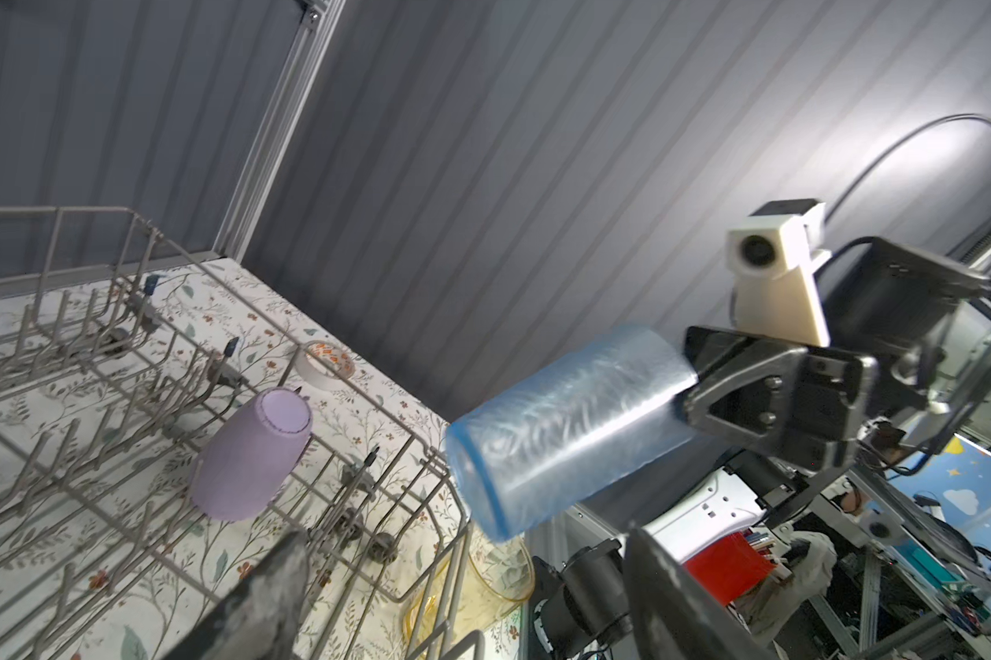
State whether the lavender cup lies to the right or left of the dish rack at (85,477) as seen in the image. right
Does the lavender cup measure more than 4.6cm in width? yes
